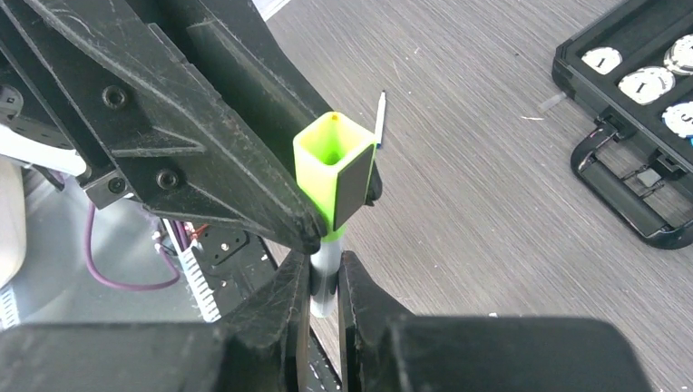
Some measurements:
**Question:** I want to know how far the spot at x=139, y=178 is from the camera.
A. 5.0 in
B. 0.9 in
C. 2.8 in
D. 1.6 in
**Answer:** A.

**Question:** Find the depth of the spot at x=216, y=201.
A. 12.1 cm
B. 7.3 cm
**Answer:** A.

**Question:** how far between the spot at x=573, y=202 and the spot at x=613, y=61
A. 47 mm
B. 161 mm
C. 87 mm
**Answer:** B.

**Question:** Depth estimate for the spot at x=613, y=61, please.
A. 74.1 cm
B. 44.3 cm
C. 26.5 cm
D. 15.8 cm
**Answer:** B.

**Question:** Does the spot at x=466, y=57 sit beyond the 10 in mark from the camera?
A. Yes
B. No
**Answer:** A.

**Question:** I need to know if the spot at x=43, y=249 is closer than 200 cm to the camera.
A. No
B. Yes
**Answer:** B.

